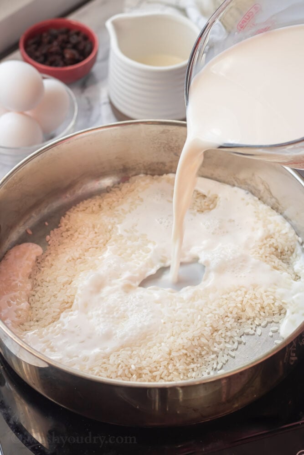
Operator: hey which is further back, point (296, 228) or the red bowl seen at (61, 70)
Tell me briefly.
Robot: It would be the red bowl seen at (61, 70).
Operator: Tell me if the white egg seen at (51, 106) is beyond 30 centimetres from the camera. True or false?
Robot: True.
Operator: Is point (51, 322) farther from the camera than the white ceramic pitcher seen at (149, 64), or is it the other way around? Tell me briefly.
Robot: That's the white ceramic pitcher seen at (149, 64).
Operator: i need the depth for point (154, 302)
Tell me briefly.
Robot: Looks like 65.5 centimetres.
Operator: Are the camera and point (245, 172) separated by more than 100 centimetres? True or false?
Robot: False.
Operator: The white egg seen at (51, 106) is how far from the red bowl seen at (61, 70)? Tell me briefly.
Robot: 5.8 centimetres or so.
